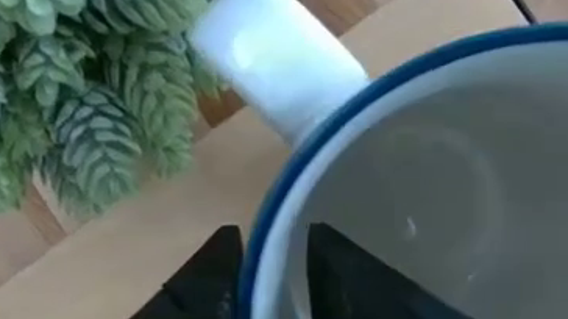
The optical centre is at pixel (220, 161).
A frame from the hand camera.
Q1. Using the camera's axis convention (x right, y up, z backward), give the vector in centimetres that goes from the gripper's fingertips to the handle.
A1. (-0.5, 3.7, 2.9)

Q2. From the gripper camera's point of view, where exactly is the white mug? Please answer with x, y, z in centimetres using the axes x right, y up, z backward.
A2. (6.2, -0.7, -14.5)

